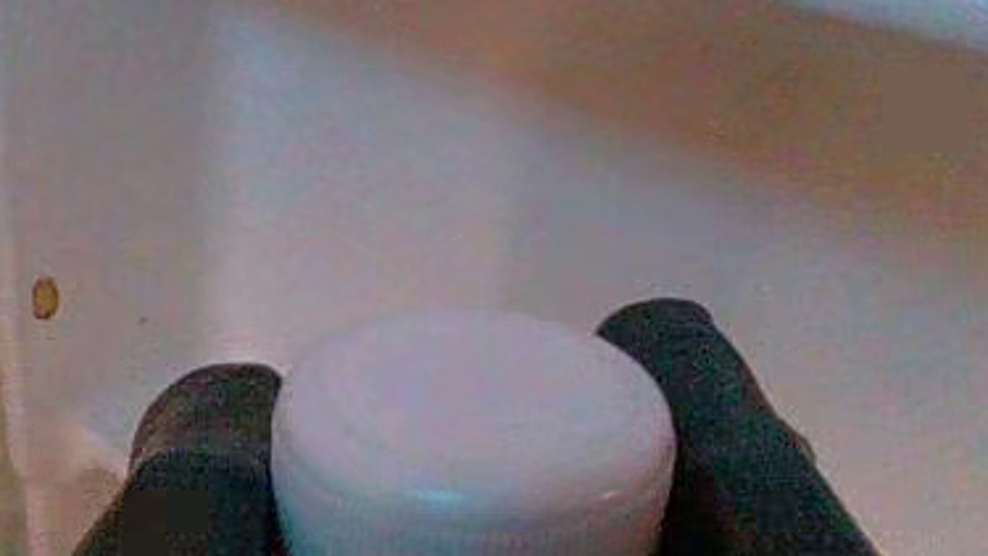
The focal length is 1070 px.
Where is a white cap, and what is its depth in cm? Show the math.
Position in the image: (472, 462)
Edge pixels: (280, 511), (659, 511)
Size in the image = 659 - 280 = 379 px
True size ~ 2.5 cm
Depth = focal length * true size / size in the image = 1070 * 2.5 / 379 = 7.1 cm
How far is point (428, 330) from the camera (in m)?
0.083
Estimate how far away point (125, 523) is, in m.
0.070
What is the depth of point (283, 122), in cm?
31.5
